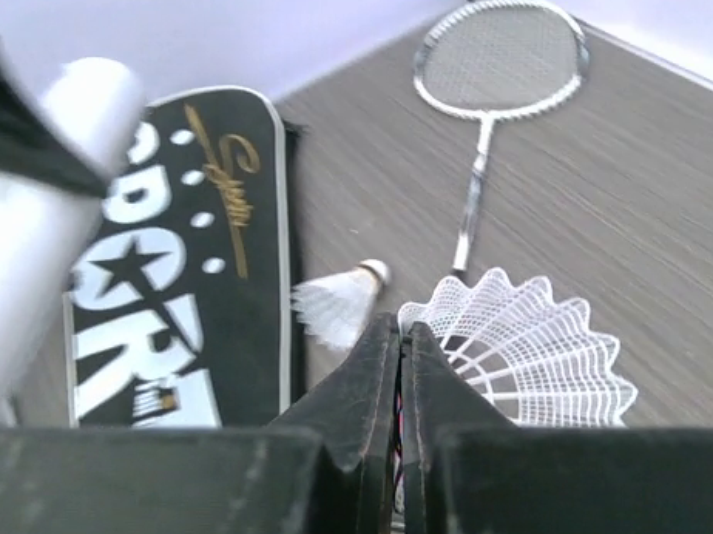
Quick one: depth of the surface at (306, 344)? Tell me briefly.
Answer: The depth is 0.490 m.
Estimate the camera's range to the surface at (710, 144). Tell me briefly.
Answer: Its depth is about 0.538 m.
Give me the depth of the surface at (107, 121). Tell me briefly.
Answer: Its depth is about 0.379 m.
